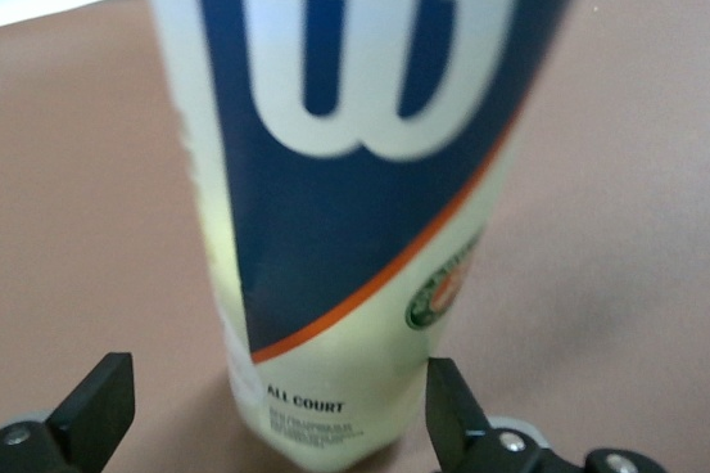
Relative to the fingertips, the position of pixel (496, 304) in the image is higher.
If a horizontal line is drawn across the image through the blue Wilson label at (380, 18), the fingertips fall below it.
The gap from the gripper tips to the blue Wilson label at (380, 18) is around 13.0 centimetres.
